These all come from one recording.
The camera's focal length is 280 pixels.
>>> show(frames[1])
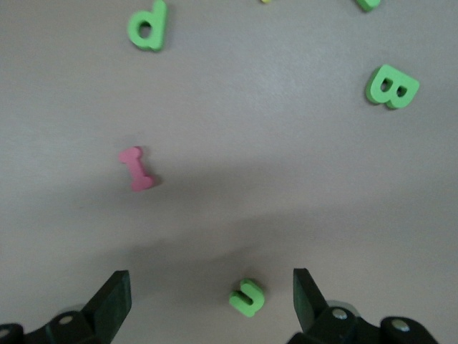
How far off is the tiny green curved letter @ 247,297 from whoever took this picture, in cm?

23.0 centimetres.

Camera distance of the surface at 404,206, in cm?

21.6 centimetres.

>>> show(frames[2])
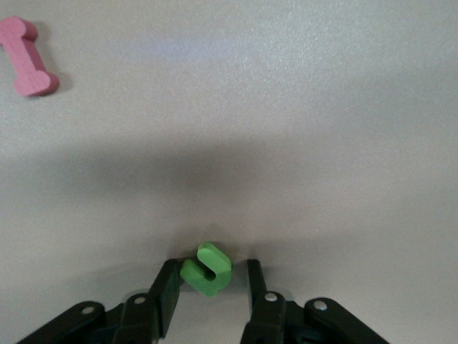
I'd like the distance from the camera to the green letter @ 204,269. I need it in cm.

15.2 centimetres.

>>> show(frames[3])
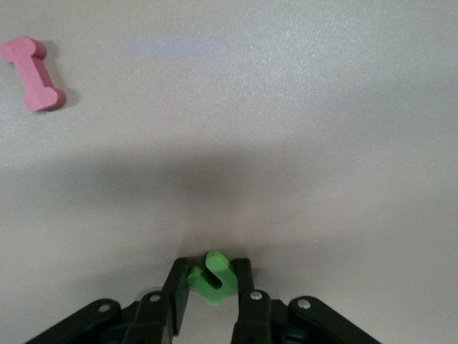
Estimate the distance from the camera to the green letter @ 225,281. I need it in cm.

14.7 centimetres.

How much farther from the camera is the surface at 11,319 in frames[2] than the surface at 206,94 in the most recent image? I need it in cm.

2.5 centimetres.

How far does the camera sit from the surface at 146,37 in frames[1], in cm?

20.1 centimetres.

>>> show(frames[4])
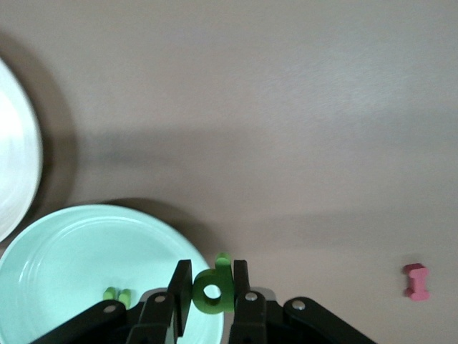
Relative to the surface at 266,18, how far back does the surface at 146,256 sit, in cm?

3.5 centimetres.

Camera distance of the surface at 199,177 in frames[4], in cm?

24.2 centimetres.

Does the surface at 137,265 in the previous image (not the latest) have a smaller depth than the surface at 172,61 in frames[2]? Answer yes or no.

No.

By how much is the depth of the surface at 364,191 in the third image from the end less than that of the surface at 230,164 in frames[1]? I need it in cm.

6.9 centimetres.

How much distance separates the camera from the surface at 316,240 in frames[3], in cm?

15.3 centimetres.

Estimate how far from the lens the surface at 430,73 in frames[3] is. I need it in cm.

13.5 centimetres.

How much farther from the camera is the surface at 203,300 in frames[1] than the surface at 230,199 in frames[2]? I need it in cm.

8.5 centimetres.

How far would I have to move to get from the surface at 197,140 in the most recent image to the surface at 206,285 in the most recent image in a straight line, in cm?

12.6 centimetres.

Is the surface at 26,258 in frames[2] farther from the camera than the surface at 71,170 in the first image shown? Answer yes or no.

No.

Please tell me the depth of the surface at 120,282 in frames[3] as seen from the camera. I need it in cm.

15.8 centimetres.

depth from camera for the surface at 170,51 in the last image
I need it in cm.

22.3 centimetres.

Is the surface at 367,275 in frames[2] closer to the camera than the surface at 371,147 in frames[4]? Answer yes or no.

Yes.

